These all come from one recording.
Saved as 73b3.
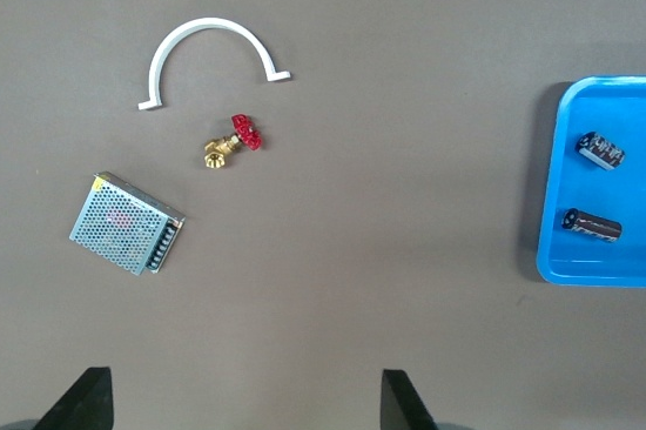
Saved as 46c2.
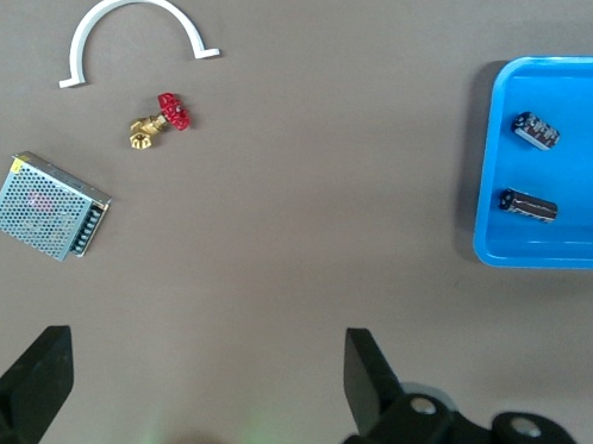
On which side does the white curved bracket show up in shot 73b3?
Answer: left
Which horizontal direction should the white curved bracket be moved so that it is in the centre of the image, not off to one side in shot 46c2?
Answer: right
